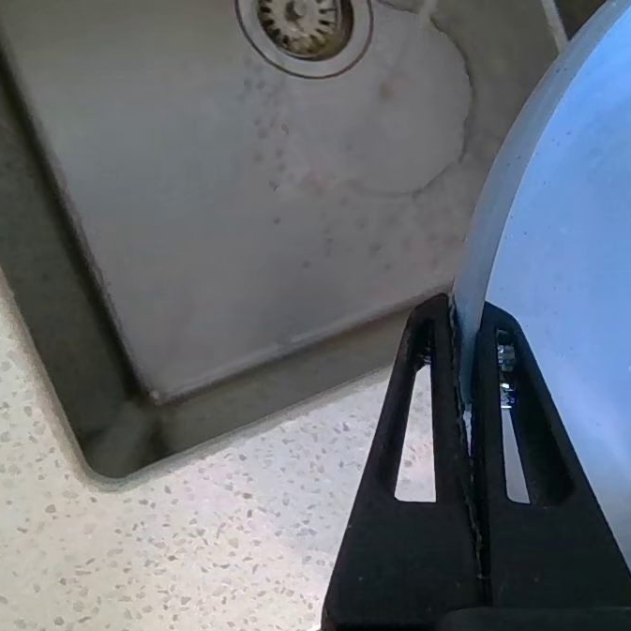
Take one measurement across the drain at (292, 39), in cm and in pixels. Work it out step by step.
Real size ~ 11.2 cm
Edge pixels: (247, 39), (369, 39)
Size in the image = 369 - 247 = 122 px
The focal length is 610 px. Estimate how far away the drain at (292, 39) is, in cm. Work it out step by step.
Distance = focal length * real size / size in the image = 610 * 11.2 / 122 = 56.0 cm
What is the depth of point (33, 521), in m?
0.257
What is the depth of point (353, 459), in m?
0.307
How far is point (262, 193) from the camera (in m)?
0.521
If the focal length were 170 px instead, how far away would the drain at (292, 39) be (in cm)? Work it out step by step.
Distance = focal length * real size / size in the image = 170 * 11.2 / 122 = 15.6 cm
